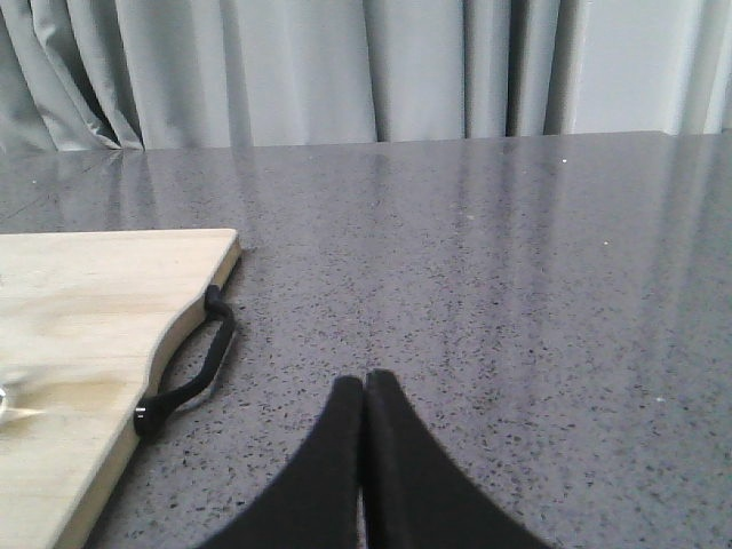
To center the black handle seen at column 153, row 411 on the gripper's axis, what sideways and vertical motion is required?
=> The gripper should go 8.7 cm to the left and 6.6 cm down.
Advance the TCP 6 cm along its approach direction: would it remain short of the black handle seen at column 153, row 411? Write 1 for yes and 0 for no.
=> 1
